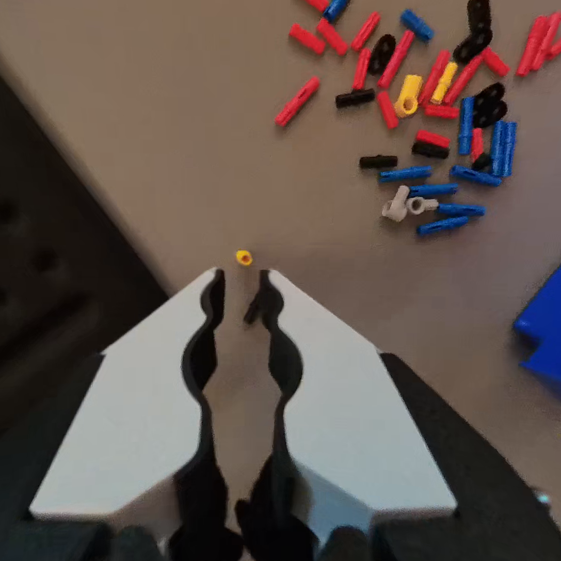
camera to the surface at (279, 175) distance pls
Tell me briefly. Answer: Somewhere near 18.8 centimeters.
Depth-wise, which is further back, the surface at (361, 126) or the surface at (313, 464)? Tell me briefly. Answer: The surface at (361, 126) is deeper.
Of the two, the surface at (320, 163) and the surface at (517, 444), which is closest to the camera? Tell me briefly. Answer: the surface at (320, 163)
